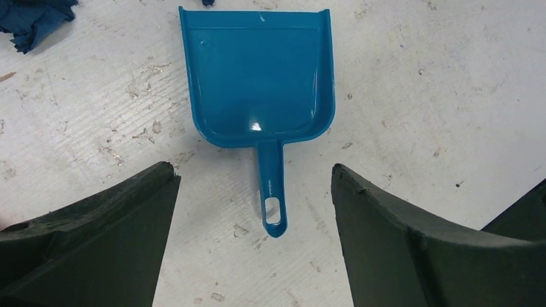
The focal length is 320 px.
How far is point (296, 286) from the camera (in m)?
0.291
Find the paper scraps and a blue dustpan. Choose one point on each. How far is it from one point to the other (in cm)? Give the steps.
Paper scraps: at (30, 17), depth ≈ 22.0 cm
Blue dustpan: at (258, 76), depth ≈ 27.3 cm
Offset in the image plane ≈ 16.2 cm
Depth offset = 27.3 - 22.0 = 5.3 cm
Distance = √(offset in the image plane² + depth offset²) = √(16.2² + 5.3²) = 17.0 cm
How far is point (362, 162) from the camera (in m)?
0.298
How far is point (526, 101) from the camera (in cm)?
33.5
